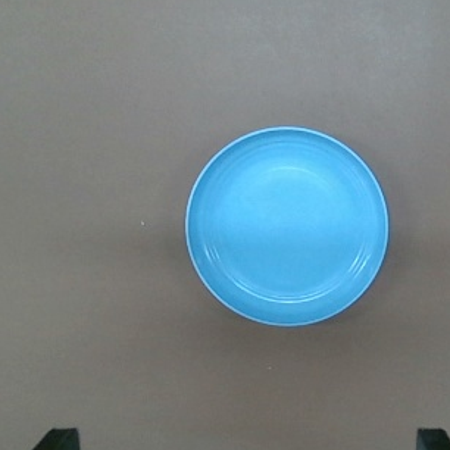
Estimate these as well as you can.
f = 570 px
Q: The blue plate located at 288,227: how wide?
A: 198 millimeters
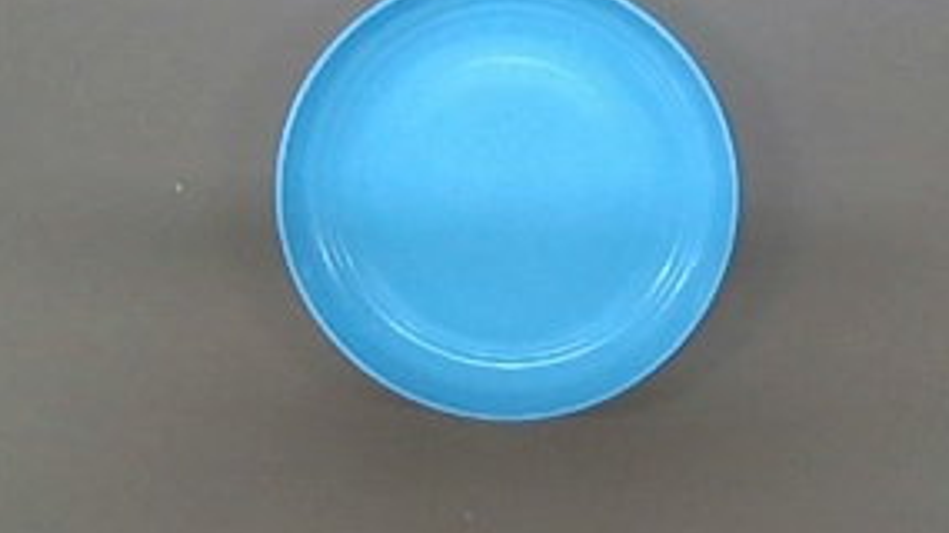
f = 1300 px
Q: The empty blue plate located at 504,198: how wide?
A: 198 millimeters
